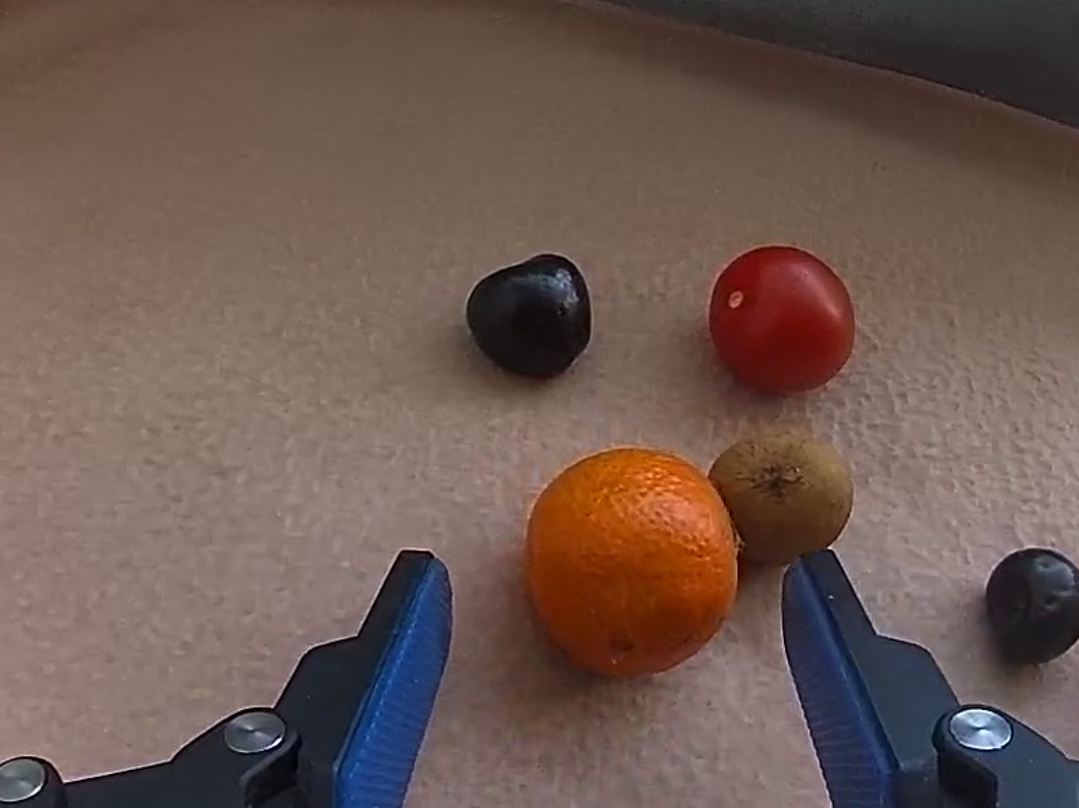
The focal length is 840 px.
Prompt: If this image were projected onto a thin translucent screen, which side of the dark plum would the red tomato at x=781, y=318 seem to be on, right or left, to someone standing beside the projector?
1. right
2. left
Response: 1

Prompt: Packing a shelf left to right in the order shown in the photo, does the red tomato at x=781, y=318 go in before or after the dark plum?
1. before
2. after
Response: 2

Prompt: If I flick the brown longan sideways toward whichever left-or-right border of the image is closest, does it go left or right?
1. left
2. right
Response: 2

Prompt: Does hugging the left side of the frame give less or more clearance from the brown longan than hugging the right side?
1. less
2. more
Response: 2

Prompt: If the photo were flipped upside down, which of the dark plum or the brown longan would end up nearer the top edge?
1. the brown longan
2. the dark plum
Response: 1

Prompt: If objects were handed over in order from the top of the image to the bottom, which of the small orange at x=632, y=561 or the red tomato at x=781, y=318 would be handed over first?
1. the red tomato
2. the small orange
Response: 1

